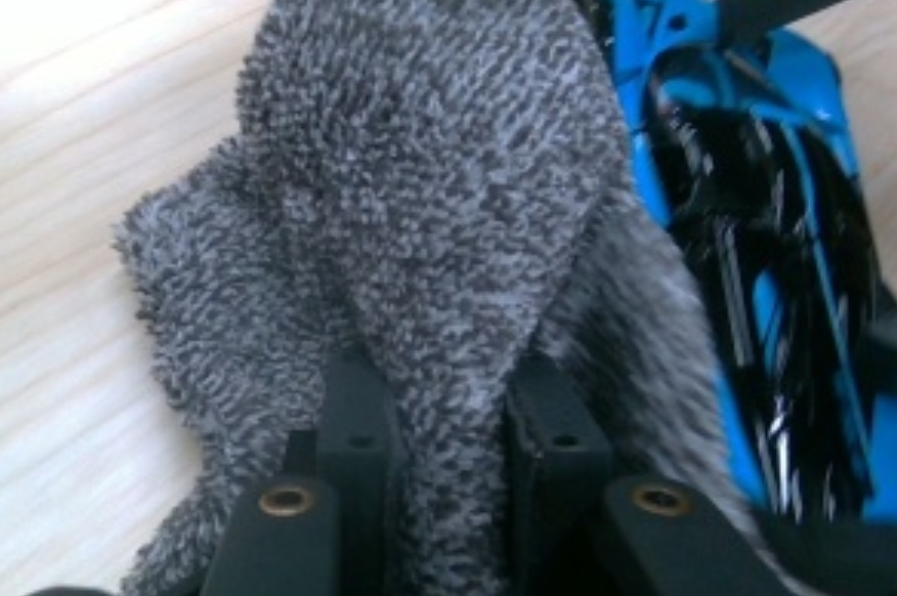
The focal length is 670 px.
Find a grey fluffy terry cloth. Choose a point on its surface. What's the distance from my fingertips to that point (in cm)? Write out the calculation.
Where the fingertips would meet: at (432, 392), depth: about 11.2 cm
Grey fluffy terry cloth: at (410, 222), depth: about 7.9 cm
Ahead = object depth - fingertip depth = 7.9 - 11.2 = -3.3 cm
Right of the fingertips: about -0.6 cm
Down from the fingertips: about -2.2 cm
Straight-line distance = sqrt(ahead^2 + right^2 + down^2) = sqrt((-3.3)^2 + (-0.6)^2 + (-2.2)^2) = 4.0 cm
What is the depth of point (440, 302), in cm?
7.7
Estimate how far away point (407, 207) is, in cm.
7.9
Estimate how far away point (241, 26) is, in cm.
15.3
